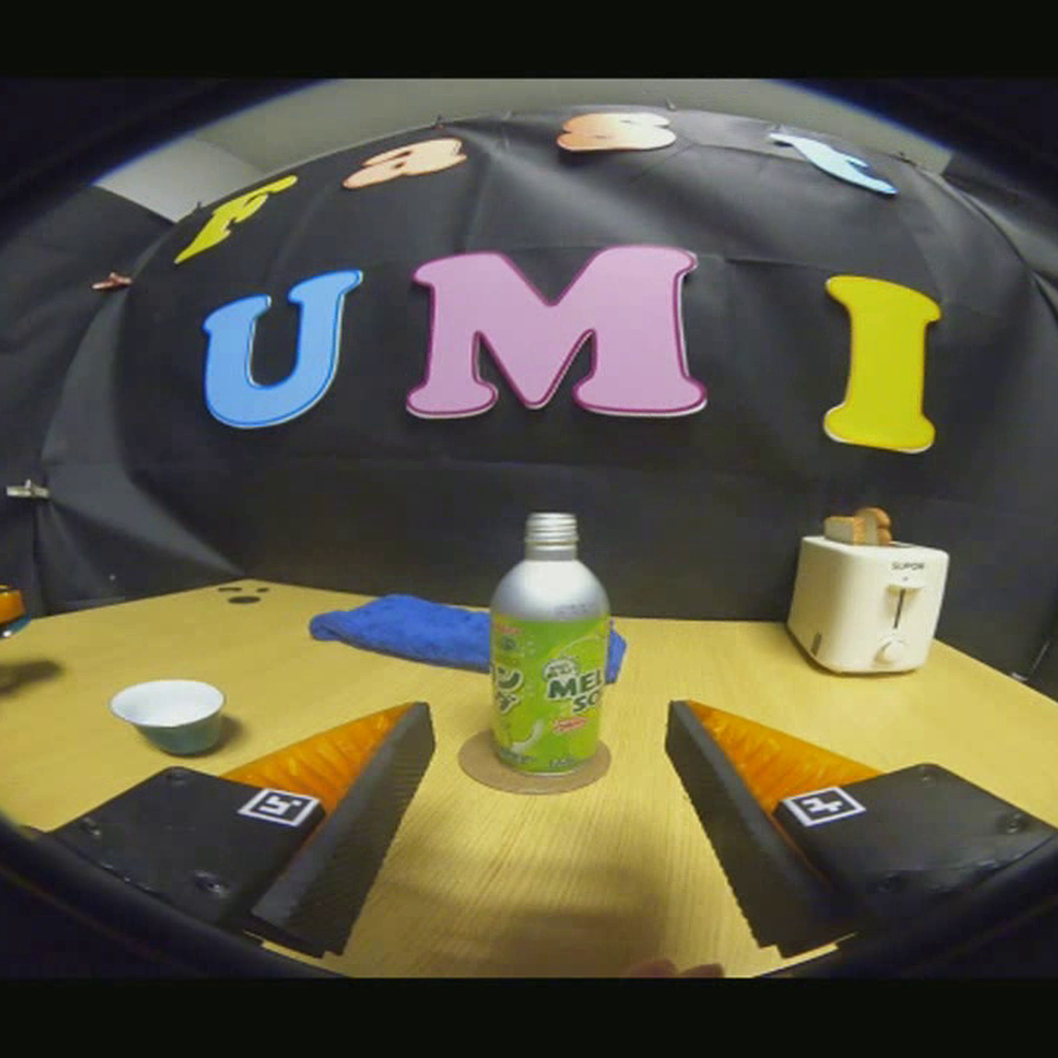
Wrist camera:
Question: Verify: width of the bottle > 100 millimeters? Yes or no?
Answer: No.

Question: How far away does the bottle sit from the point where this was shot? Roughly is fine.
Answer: The bottle sits about 233 millimeters away.

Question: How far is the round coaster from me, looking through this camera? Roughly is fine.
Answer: 271 millimeters.

